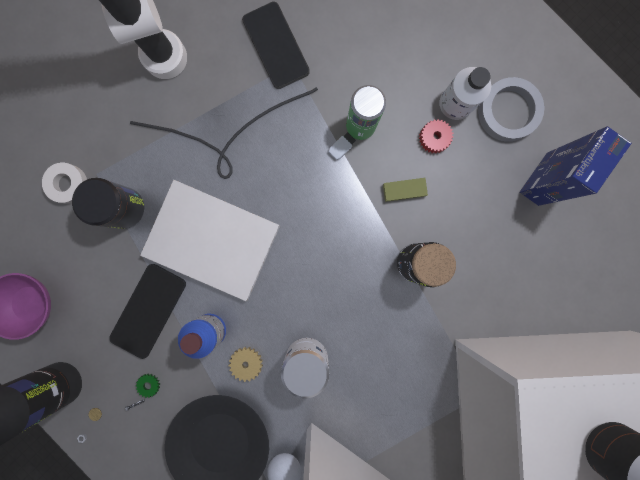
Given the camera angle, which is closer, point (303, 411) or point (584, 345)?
point (584, 345)

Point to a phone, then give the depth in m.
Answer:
(276, 45), 0.832 m

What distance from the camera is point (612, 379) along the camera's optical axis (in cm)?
56.7

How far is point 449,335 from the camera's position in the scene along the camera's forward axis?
82.8 centimetres

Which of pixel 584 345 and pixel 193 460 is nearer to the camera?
pixel 584 345

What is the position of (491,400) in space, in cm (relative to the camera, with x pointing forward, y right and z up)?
(81.3, 29.6, -27.7)

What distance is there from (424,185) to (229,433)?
0.548 m

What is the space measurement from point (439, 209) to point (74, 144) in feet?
2.158

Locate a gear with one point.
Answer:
(142, 387)

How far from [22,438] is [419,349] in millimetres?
1541

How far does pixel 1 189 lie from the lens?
0.834 metres

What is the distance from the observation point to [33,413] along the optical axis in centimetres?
68.5

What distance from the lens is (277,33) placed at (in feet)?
2.730

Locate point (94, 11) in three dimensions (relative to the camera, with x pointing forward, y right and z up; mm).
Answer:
(842, -403, 409)

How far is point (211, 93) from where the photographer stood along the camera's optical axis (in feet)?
2.752

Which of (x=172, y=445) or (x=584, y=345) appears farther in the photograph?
(x=172, y=445)

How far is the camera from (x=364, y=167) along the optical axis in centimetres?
83.6

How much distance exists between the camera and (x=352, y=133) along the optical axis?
2.662 ft

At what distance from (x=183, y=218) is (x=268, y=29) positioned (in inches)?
14.38
